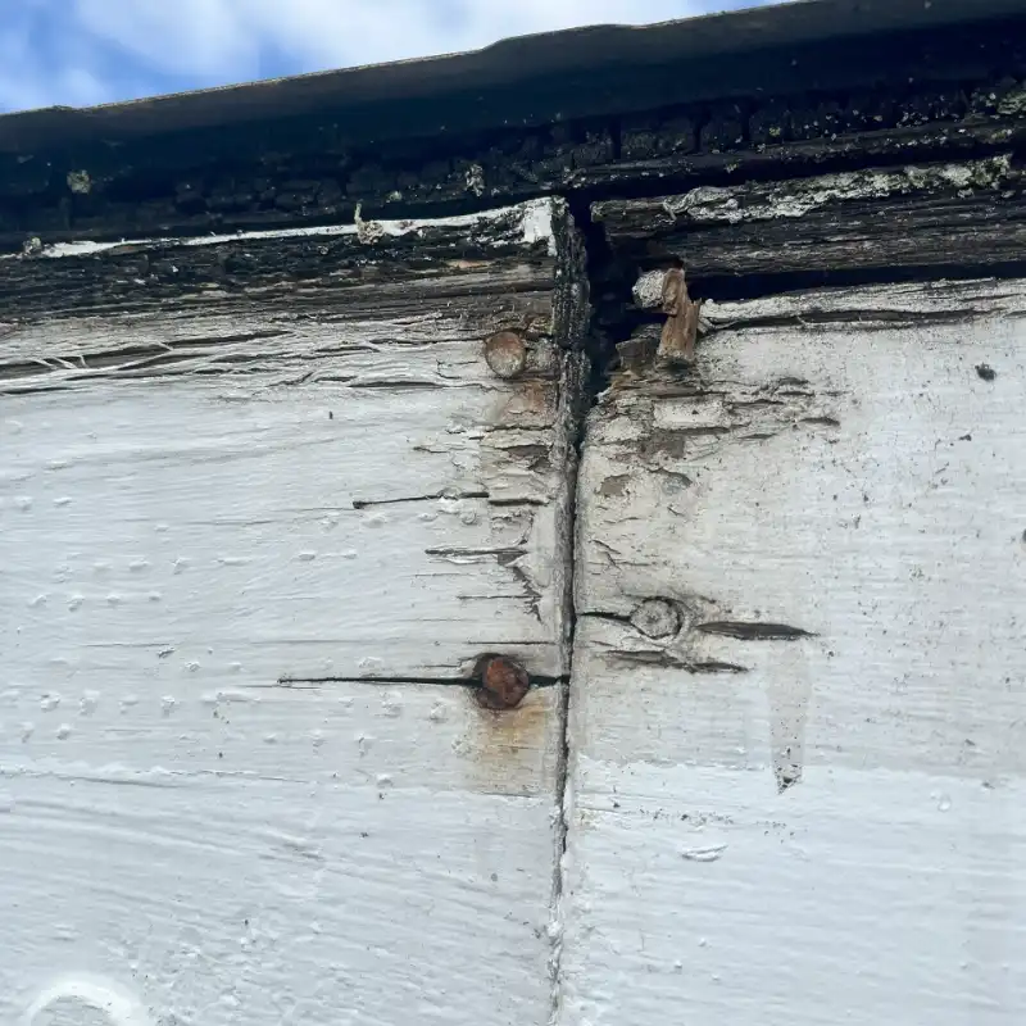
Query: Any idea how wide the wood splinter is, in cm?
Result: 0.7 cm
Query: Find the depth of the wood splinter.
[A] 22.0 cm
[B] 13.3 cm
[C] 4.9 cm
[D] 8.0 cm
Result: [A] 22.0 cm
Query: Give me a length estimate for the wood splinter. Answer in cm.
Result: 1.9 cm
